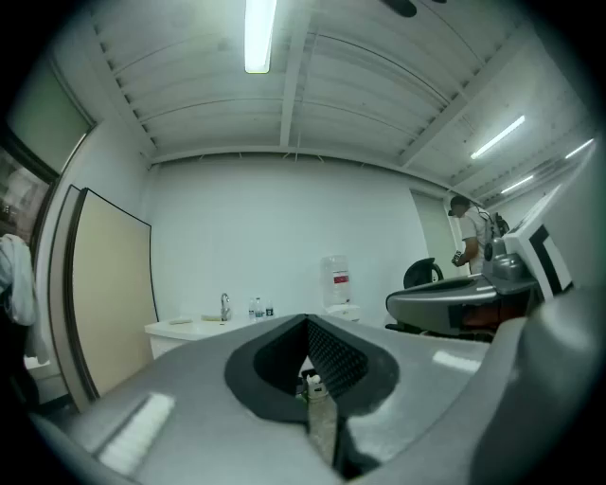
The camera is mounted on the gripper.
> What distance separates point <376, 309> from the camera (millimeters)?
Around 1410 millimeters
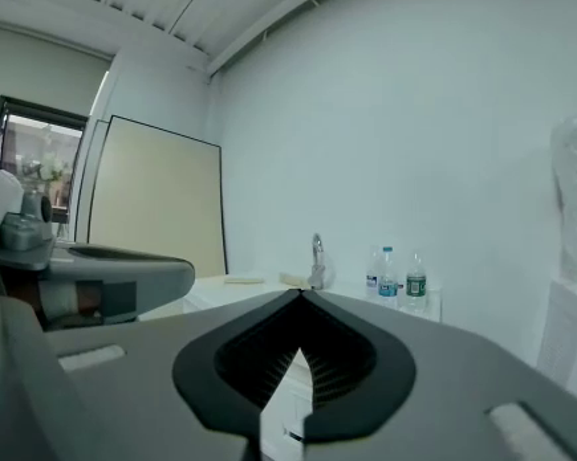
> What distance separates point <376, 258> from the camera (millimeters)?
Around 732 millimeters
